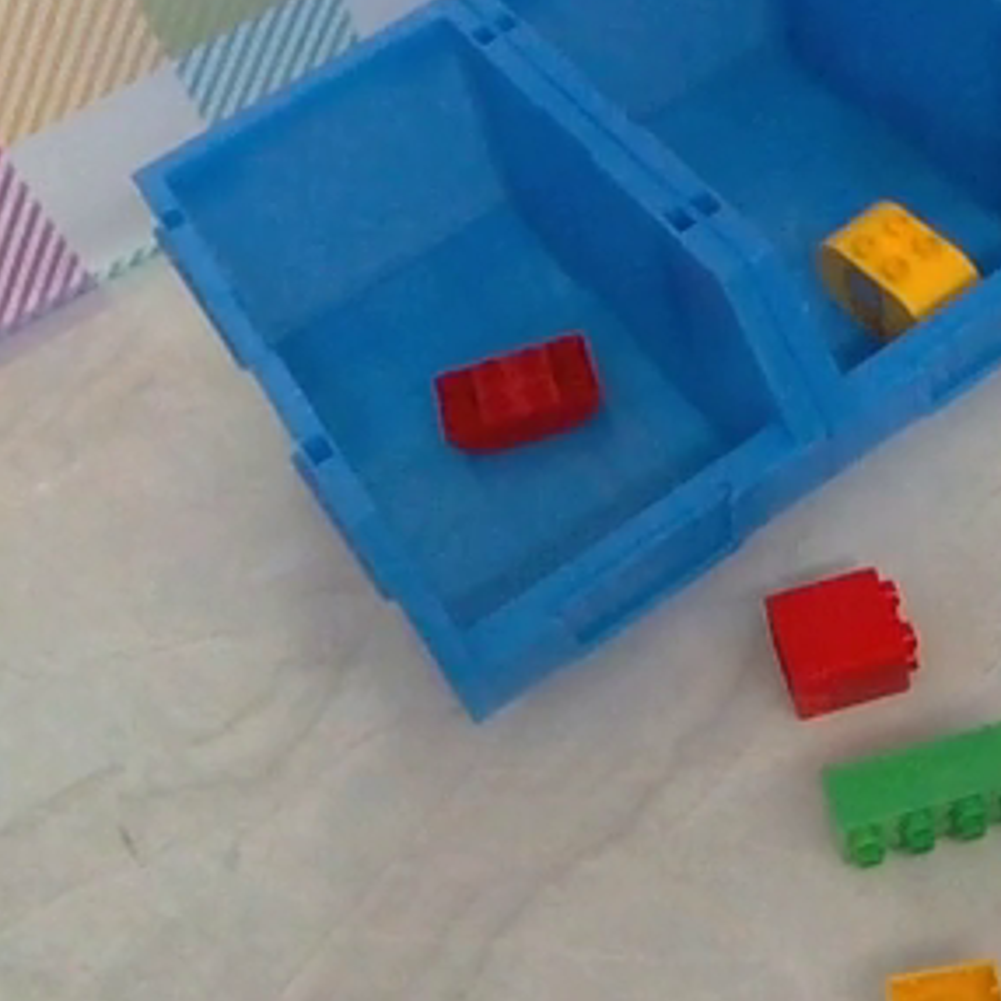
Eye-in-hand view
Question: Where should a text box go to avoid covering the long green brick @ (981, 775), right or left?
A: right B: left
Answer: B: left

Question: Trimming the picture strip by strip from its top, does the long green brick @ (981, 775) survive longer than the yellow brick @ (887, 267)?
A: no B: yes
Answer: B: yes

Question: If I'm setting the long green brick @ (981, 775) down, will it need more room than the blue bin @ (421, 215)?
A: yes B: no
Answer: B: no

